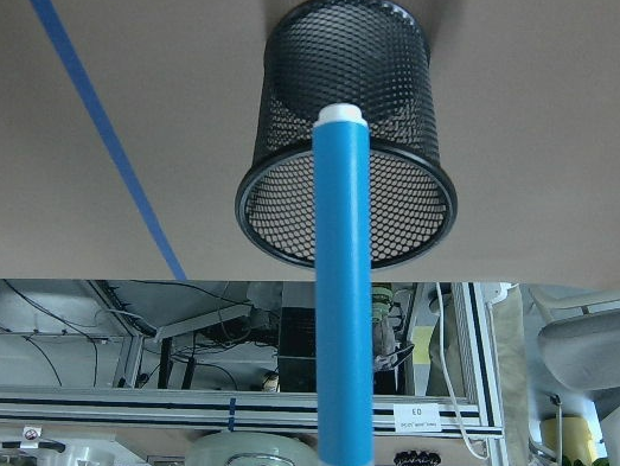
- depth from camera for the spot at pixel (x=547, y=65)
Answer in m. No need to be exact. Number only.
= 0.28
- depth from camera for the spot at pixel (x=235, y=7)
Answer in m. No need to be exact. Number only.
= 0.26
- Relative to the camera, is the spot at pixel (x=205, y=62) nearer than the spot at pixel (x=494, y=361)? Yes or no?
= yes
- What's the length of the vector from the spot at pixel (x=234, y=115) to the spot at pixel (x=193, y=56) (m)? No need to be exact. Number only.
= 0.04
- The spot at pixel (x=547, y=65) and the spot at pixel (x=205, y=62): distance (m)? No need to be exact. Number only.
= 0.18
- Can you tell if the spot at pixel (x=193, y=56) is more than 0.1 meters away from the camera? Yes or no?
= yes
